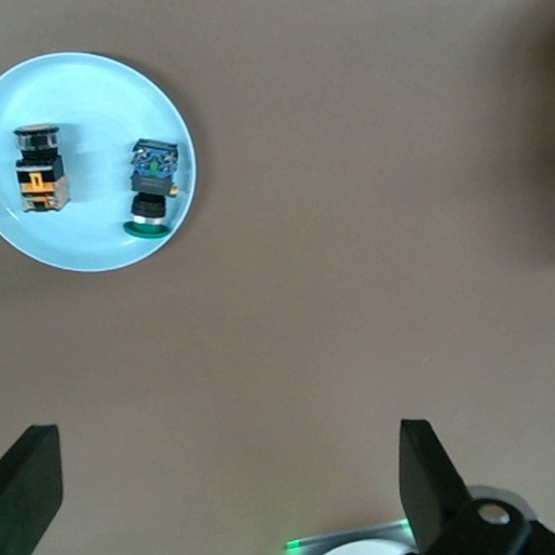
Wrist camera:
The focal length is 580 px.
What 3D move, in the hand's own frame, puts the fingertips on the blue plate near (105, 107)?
4.9 inches to the left, 4.9 inches up, 12.5 inches forward.
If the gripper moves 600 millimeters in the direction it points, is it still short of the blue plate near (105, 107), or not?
No.
